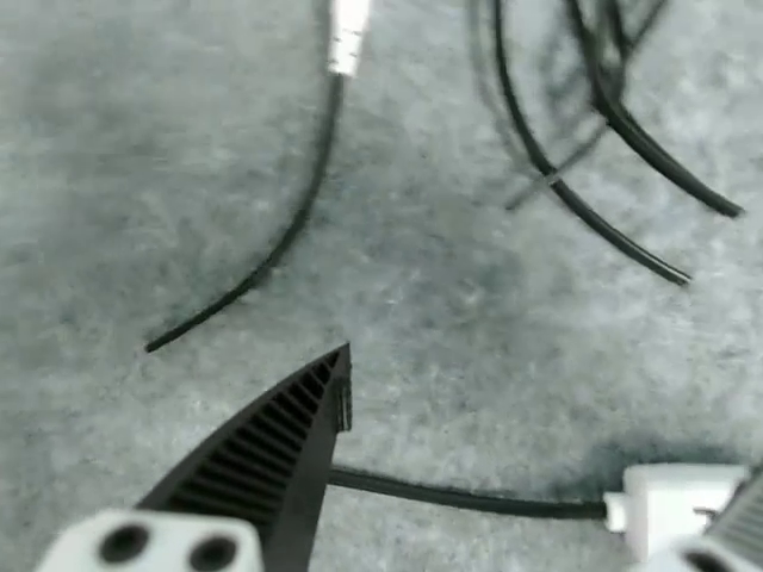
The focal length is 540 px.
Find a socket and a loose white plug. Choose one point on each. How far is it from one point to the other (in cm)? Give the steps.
Socket: at (672, 505), depth ~ 16.6 cm
Loose white plug: at (347, 30), depth ~ 18.5 cm
Gap across the image ~ 18.6 cm
Depth gap = 18.5 - 16.6 = 1.9 cm
Distance = sqrt(gap across the image**2 + depth gap**2) = sqrt(18.6**2 + 1.9**2) = 18.7 cm
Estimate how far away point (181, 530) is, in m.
0.073
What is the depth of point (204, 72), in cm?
20.2
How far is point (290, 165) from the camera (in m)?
0.197
